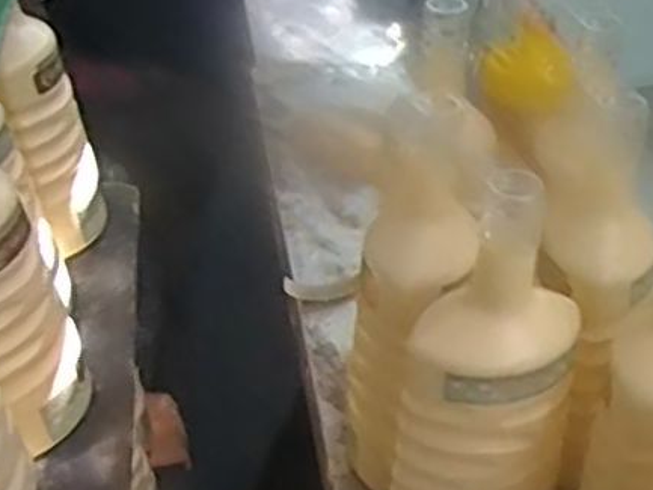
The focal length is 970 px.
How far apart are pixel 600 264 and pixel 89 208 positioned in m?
0.455

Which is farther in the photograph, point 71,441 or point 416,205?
point 71,441

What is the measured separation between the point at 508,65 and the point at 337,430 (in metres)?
0.348

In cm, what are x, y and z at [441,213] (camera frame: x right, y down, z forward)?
(6.6, -1.8, 55.6)

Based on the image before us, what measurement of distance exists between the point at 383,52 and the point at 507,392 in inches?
33.67

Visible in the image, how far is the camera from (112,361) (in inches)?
28.30

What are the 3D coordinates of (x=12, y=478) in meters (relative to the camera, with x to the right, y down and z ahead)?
(-0.173, 0.130, 0.545)

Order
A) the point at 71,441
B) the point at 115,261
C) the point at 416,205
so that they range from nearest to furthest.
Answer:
1. the point at 416,205
2. the point at 71,441
3. the point at 115,261

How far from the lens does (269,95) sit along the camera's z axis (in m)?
1.140

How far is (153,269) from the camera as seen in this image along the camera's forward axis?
1632 mm

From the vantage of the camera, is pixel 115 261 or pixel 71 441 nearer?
pixel 71 441

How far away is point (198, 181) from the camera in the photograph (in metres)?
1.699

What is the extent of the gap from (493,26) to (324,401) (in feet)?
1.237

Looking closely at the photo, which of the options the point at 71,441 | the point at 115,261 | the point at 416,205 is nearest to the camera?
the point at 416,205

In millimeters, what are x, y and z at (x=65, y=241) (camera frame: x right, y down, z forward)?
(-211, -1, 816)

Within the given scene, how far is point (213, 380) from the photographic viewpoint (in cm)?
140.3

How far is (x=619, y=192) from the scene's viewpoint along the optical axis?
55.4 centimetres

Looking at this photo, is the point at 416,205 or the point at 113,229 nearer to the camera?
the point at 416,205

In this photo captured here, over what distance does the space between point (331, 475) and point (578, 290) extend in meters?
0.219

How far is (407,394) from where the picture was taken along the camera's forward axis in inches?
20.69

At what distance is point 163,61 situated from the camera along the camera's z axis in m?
1.723

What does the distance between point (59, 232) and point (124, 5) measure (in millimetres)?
936

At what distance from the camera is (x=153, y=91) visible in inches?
68.09
